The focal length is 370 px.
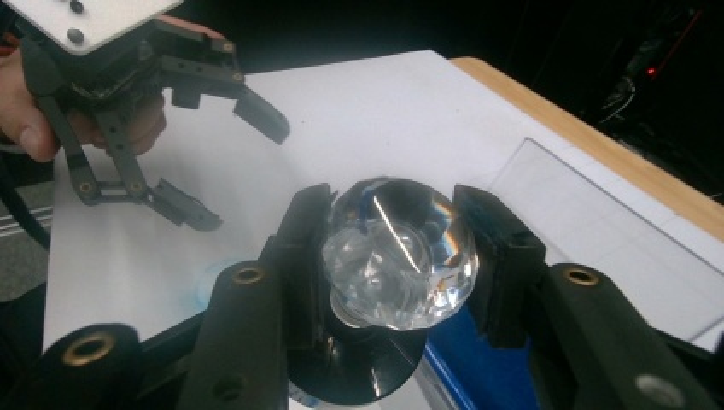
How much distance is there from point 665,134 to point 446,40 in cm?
104.2

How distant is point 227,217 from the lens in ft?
0.95

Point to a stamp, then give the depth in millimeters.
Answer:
[402, 255], 80 millimeters

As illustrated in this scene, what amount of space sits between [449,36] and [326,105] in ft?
4.16

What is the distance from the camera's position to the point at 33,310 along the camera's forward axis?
309 mm

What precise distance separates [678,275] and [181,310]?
0.28 meters

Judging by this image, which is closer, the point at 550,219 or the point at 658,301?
the point at 658,301

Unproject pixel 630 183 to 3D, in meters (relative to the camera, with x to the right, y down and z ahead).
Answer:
(0.276, -0.022, 0.377)

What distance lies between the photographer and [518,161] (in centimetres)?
25.0

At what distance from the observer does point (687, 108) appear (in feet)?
4.92

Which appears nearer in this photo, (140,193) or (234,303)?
(234,303)

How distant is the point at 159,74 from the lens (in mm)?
217

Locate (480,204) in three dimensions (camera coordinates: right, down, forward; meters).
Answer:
(0.029, 0.000, 0.091)

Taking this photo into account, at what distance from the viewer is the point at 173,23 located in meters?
0.22

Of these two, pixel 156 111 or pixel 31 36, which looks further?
pixel 156 111

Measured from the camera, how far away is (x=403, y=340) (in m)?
0.09

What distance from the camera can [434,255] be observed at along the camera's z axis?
0.08 metres

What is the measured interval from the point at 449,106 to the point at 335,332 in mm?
411
